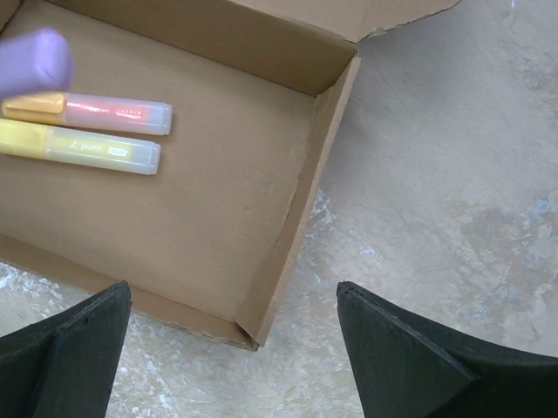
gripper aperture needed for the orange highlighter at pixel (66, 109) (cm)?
Side to side, the width of the orange highlighter at pixel (66, 109) is about 2.2 cm.
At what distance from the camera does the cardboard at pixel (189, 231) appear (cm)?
The camera sees the cardboard at pixel (189, 231) at a depth of 26.7 cm.
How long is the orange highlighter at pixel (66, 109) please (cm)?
At full length, the orange highlighter at pixel (66, 109) measures close to 11.6 cm.
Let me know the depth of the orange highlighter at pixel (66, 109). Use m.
The range from the camera to the orange highlighter at pixel (66, 109) is 0.260 m.
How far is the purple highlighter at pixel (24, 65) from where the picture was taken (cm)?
The camera sees the purple highlighter at pixel (24, 65) at a depth of 14.8 cm.
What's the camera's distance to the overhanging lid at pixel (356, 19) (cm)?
Measured from the camera, the overhanging lid at pixel (356, 19) is 23.7 cm away.
